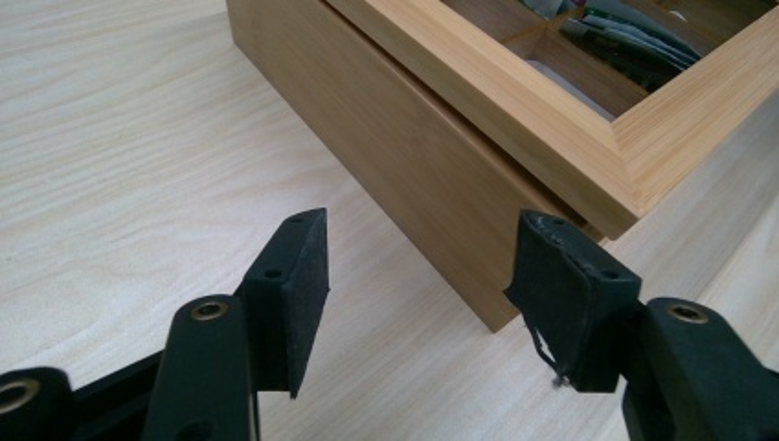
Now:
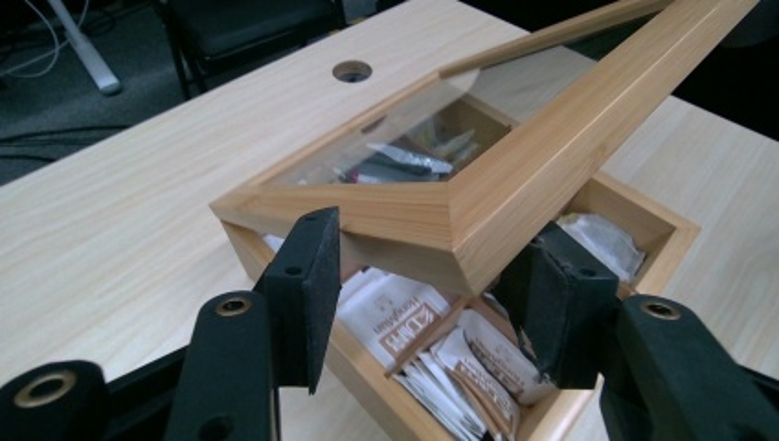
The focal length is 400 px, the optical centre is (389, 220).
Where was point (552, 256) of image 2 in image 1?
on the gripper
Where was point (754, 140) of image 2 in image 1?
out of view
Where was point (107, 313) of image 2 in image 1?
[37, 46]
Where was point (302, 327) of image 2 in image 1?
on the gripper
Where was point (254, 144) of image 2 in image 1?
out of view
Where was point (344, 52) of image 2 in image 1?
out of view
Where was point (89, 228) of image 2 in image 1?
out of view
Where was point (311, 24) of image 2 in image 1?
out of view
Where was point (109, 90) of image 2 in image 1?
out of view
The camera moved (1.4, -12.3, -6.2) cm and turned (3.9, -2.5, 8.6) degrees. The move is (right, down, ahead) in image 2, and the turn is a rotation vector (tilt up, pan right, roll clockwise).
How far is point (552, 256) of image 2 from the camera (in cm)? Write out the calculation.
Match in image 1: it moves with the camera, so can't triangulate
Estimated depth ≈ 7.9 cm
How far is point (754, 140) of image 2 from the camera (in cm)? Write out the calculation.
Match in image 1: out of view, so can't triangulate
Estimated depth ≈ 43.0 cm
